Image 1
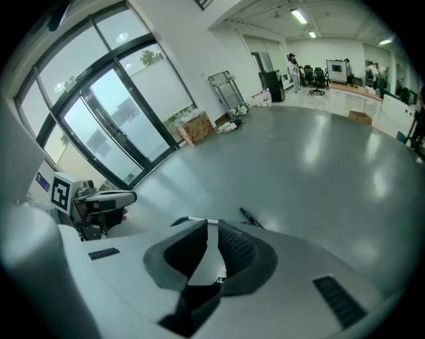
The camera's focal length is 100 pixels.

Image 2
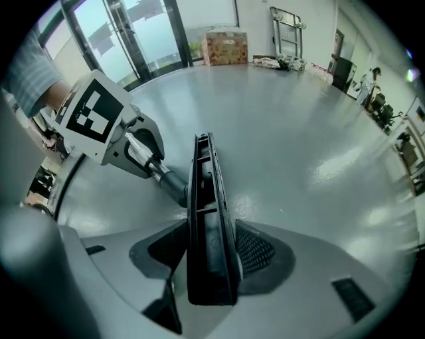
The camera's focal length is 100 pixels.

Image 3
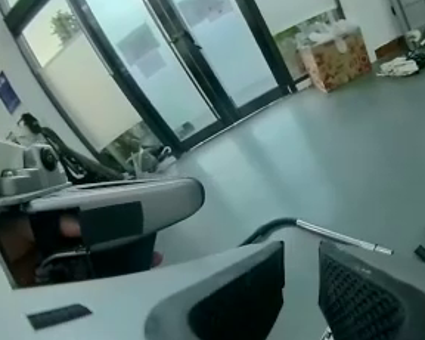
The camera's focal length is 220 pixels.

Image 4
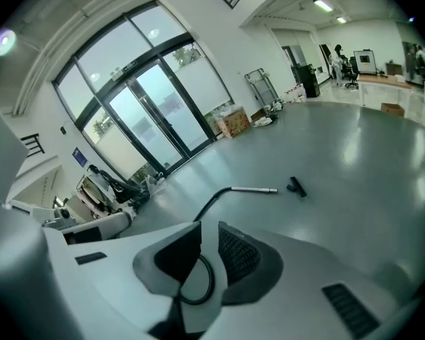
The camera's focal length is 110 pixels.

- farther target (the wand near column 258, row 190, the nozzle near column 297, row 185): wand
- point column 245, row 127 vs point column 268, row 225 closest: point column 268, row 225
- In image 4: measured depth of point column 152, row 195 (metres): 2.30
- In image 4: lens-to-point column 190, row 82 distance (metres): 2.07
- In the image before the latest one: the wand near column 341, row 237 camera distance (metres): 0.84
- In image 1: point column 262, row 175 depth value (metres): 0.86
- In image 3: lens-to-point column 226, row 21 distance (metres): 2.04
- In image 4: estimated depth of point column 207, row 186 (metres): 1.51
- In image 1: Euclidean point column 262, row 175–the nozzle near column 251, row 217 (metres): 0.41
